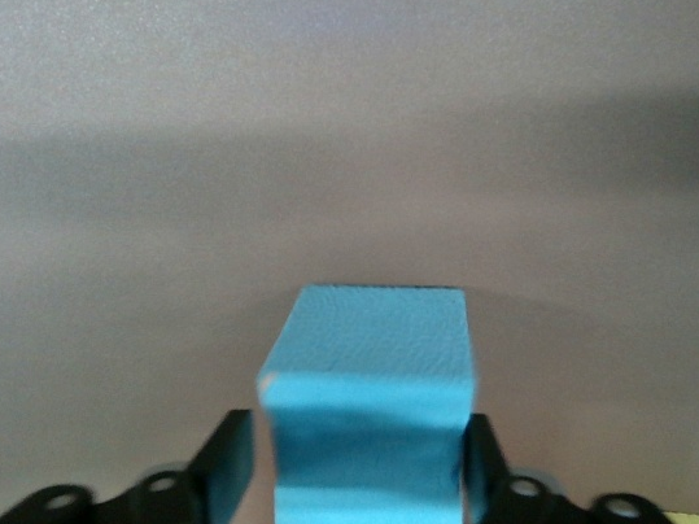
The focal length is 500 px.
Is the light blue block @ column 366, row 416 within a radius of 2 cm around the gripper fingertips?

no

